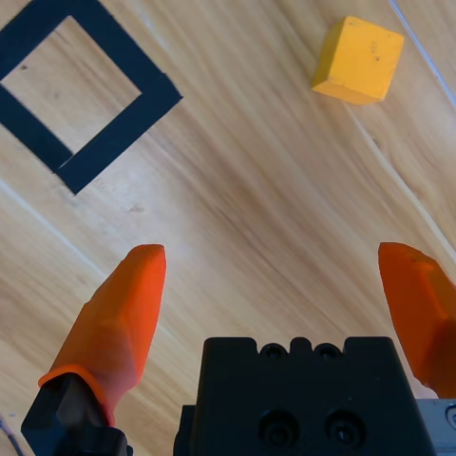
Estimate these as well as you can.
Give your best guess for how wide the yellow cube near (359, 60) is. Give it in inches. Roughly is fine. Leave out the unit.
2
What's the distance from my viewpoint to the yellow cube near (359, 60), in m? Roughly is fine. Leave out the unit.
0.23
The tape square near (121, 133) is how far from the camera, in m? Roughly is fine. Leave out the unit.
0.26
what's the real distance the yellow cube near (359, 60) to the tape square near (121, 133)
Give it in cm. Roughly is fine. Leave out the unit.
16
